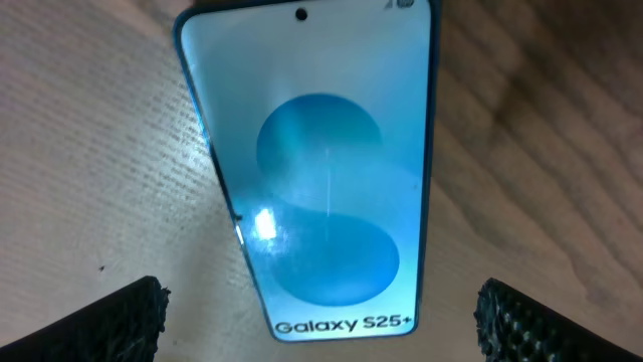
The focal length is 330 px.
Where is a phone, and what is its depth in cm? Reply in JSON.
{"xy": [308, 70], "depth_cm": 9.9}
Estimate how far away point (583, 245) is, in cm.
15.0
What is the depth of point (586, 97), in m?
0.11
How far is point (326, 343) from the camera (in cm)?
18.5
